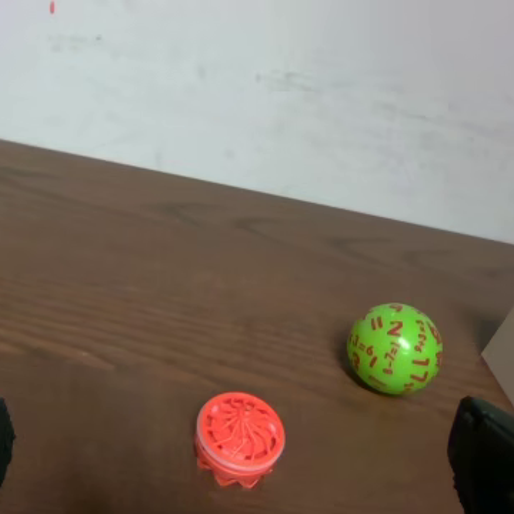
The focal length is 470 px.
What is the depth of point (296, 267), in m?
0.476
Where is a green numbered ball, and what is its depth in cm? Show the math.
Location: (396, 340)
Edge pixels: (347, 349), (441, 349)
Size in the image = 441 - 347 = 94 px
Physical size: about 6.4 cm
Depth = focal length * physical size / size in the image = 470 * 6.4 / 94 = 32.0 cm
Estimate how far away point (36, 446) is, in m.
0.257
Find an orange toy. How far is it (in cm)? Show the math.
Location: (240, 437)
Edge pixels: (235, 482), (245, 392)
Size in the image = sqrt((245 - 235)^2 + (482 - 392)^2) = 91 px
Physical size: about 5.2 cm
Depth = focal length * physical size / size in the image = 470 * 5.2 / 91 = 26.9 cm
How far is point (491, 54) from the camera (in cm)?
51.1
